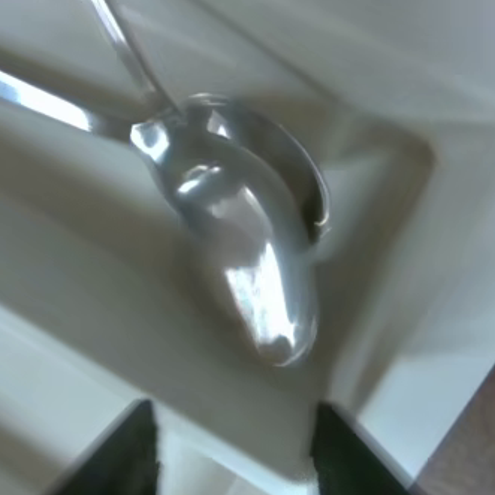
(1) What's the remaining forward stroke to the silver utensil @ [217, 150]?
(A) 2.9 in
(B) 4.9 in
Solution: (A) 2.9 in
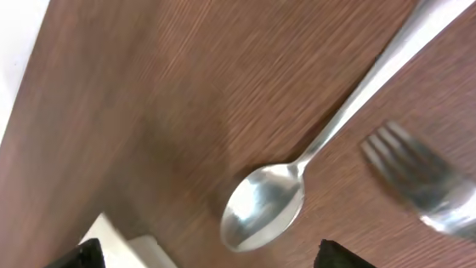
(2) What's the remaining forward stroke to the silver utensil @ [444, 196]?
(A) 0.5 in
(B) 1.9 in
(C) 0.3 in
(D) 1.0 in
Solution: (B) 1.9 in
